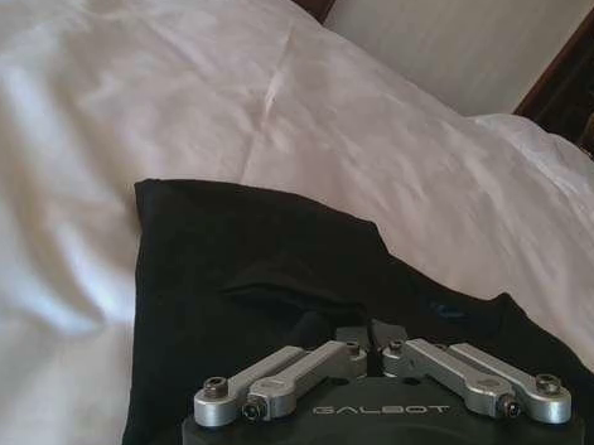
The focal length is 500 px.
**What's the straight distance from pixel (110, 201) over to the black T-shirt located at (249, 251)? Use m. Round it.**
About 0.09 metres apart.

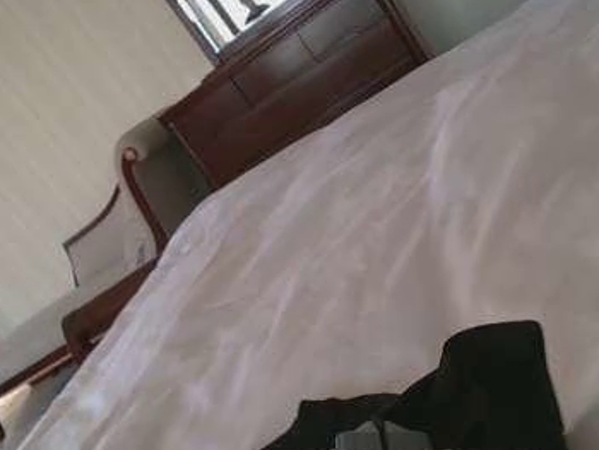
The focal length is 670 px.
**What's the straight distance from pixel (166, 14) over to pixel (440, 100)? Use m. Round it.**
About 2.76 metres apart.

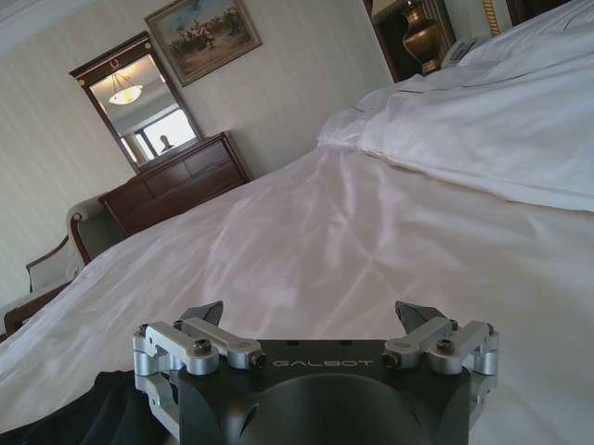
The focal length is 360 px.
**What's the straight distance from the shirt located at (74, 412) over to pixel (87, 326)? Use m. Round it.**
About 0.29 metres apart.

